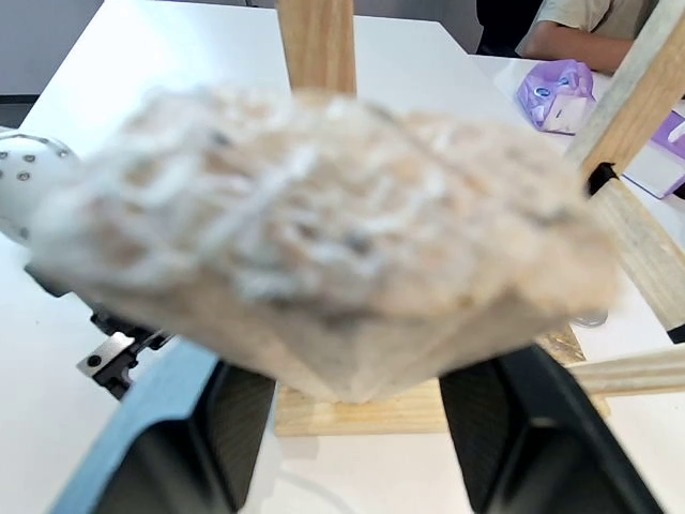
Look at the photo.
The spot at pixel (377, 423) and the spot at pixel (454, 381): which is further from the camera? the spot at pixel (377, 423)
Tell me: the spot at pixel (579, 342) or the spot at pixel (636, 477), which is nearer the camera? the spot at pixel (636, 477)
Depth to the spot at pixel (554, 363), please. 6.3 centimeters
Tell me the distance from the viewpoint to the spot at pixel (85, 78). 42.5 centimeters
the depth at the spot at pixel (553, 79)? 50.9 centimeters
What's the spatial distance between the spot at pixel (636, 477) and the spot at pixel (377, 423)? 18.6 centimeters
